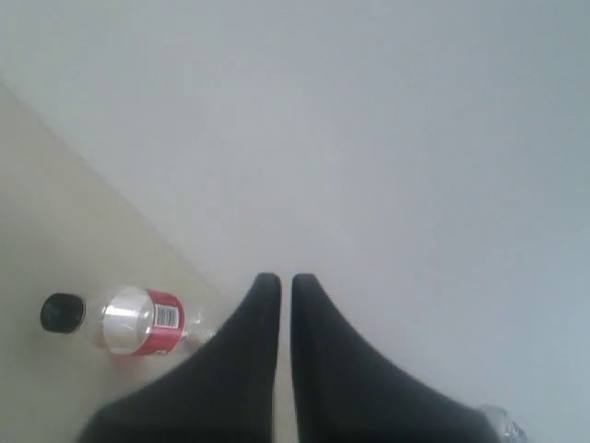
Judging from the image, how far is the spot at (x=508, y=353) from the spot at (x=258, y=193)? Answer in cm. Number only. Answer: 46.8
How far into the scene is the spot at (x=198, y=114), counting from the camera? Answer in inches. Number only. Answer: 24.4
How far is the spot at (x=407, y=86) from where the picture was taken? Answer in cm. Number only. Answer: 59.4
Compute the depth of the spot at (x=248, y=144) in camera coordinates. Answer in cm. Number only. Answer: 63.5
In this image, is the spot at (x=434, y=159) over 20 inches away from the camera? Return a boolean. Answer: True
